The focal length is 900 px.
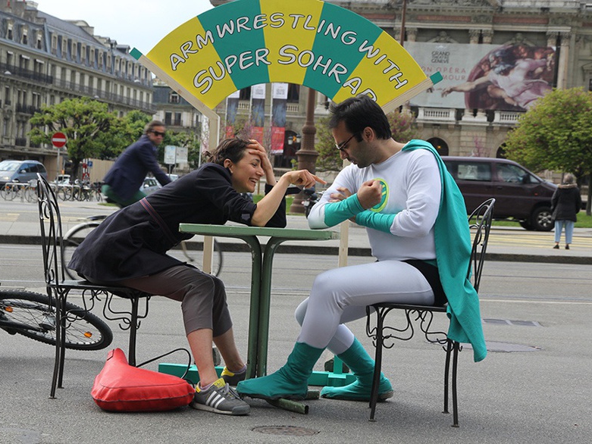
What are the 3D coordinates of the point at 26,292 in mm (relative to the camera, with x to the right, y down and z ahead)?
(-1572, 408, 5265)

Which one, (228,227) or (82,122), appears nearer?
(228,227)

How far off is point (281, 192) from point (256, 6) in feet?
4.82

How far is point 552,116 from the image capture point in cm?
4681

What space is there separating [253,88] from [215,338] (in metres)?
55.6

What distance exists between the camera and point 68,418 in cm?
377

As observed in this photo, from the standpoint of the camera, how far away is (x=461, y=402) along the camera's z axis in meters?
4.55

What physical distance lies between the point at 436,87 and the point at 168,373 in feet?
199

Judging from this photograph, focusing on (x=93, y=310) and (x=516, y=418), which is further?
(x=93, y=310)

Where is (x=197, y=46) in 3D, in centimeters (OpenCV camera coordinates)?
(-57, -101, 518)

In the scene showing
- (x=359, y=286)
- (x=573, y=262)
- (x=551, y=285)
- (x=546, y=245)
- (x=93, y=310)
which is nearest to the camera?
(x=359, y=286)

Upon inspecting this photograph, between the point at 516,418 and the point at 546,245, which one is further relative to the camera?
the point at 546,245

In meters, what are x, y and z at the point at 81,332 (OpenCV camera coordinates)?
(-1.28, 0.66, 5.38)

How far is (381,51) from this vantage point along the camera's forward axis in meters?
5.10

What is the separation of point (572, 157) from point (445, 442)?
42.7m

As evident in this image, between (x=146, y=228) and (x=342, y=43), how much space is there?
168 centimetres

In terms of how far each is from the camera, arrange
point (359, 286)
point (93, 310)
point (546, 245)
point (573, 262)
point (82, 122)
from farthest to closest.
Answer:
point (82, 122) > point (546, 245) > point (573, 262) > point (93, 310) > point (359, 286)

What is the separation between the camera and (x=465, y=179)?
26.5 m

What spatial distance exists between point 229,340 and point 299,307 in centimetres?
42

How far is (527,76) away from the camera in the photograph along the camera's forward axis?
6226 centimetres

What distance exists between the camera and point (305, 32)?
5.10 m

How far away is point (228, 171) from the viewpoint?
4331mm

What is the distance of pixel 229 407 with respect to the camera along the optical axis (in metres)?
3.92
